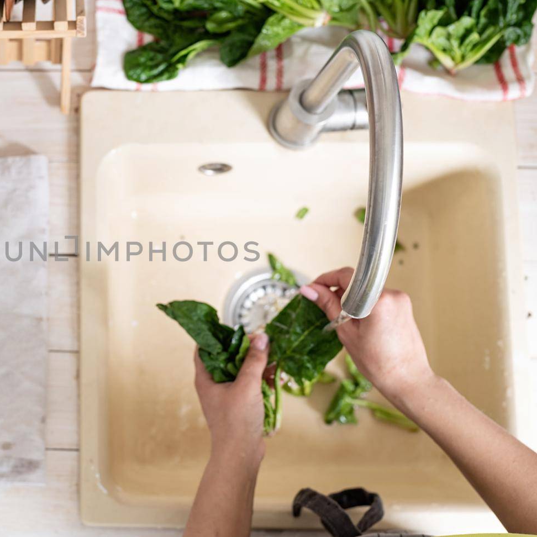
- Depth of the bunch of spinach at (283, 352) from the viewer?
A: 412.7cm
B: 103.6cm
C: 51.9cm
D: 206.8cm
- B
- If I'm looking through this camera, how far away is the stainless steel faucet?
A: 77.1cm
B: 119.4cm
- A
- distance camera the sink drain
A: 65.1cm
B: 214.3cm
C: 118.1cm
- C
- Checking: how far is the spot at pixel (442, 72) from my camera right now?
A: 112.6cm
B: 195.6cm
C: 64.8cm
D: 37.3cm
- A
- Checking: how far is the bunch of spinach at (283, 352) from the stainless steel faucet at (385, 150)?
A: 32.8cm
B: 53.0cm
- A
- Please give distance of the spot at pixel (462, 177) from the sink drain at (257, 299).
A: 5.6cm
B: 9.6cm
C: 16.5cm
D: 28.3cm
- D
- camera to the spot at pixel (462, 177) distance pls
A: 318.2cm
B: 191.5cm
C: 69.4cm
D: 115.3cm
- D
